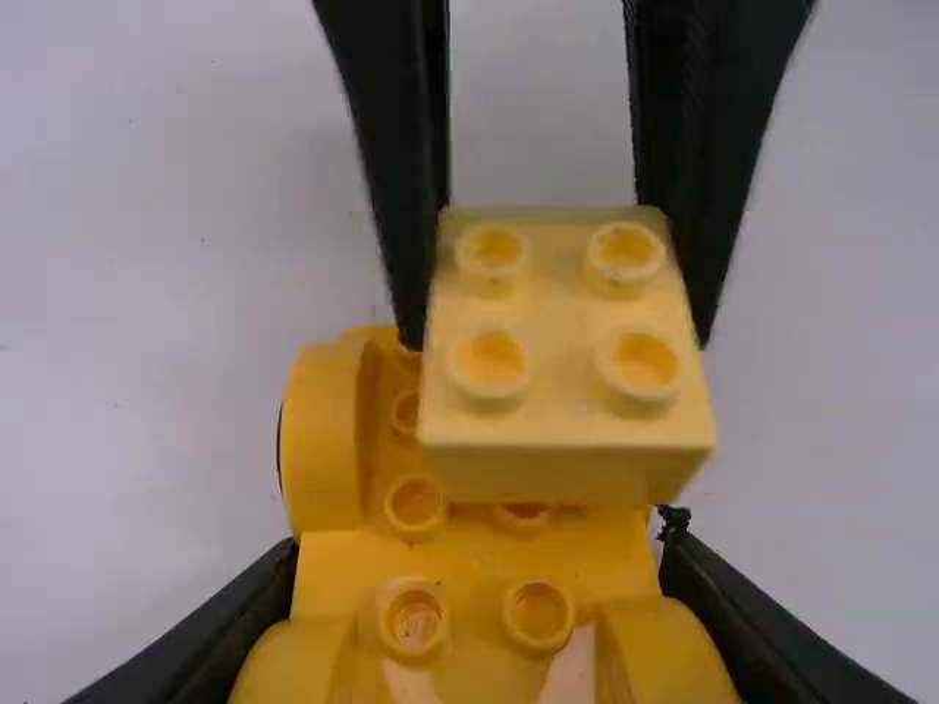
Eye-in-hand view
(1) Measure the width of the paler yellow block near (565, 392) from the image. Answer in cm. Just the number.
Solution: 3.1
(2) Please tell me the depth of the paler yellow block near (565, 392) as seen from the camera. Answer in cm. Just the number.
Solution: 6.4
